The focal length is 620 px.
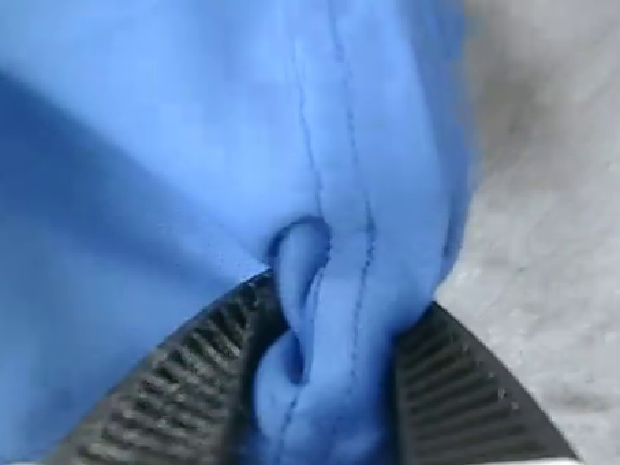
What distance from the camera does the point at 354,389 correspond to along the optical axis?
0.10 metres

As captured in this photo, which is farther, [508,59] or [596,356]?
[596,356]

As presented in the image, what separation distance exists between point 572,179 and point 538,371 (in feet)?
0.20

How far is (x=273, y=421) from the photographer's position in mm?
101

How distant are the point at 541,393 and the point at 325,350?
0.374 feet

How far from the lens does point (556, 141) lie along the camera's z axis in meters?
0.17

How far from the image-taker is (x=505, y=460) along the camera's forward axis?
84 millimetres

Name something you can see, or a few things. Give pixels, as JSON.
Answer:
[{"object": "blue shirt", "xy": [123, 133]}]

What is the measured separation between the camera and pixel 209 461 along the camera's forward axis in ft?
0.28

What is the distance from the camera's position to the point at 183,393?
0.10m

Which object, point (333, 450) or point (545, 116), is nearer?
point (333, 450)

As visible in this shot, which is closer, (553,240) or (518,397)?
(518,397)

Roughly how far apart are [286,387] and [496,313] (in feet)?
0.33

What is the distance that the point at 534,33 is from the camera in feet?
0.52

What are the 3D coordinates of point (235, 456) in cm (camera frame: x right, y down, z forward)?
(-1.1, 3.3, 9.5)

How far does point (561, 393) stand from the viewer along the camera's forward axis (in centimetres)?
18.9

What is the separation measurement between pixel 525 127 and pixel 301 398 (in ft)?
0.34

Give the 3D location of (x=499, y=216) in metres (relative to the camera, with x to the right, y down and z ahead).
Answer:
(0.054, -0.004, 0.175)
